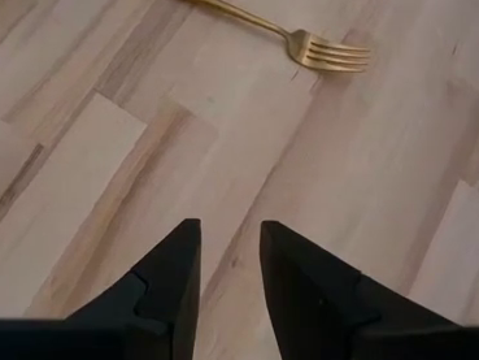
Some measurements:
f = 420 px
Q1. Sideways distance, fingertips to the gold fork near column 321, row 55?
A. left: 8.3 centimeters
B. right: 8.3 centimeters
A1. B

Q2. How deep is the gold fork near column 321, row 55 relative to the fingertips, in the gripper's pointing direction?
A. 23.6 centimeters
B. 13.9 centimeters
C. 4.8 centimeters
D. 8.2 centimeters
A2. A

